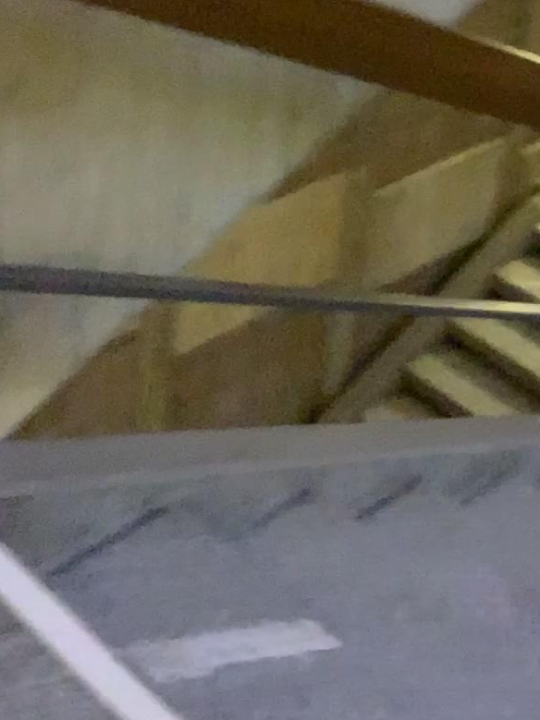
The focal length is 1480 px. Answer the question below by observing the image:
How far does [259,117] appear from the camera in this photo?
236cm

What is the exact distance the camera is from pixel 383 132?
8.70 feet

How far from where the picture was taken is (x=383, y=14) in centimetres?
216

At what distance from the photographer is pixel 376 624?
7.40 ft

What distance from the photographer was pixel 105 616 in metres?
2.06

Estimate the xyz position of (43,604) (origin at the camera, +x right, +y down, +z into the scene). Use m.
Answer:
(-0.28, 0.30, 1.88)

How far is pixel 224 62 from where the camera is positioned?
7.37 ft

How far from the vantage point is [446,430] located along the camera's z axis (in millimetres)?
3058

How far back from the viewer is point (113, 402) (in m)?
2.44

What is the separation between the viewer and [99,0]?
1732 mm
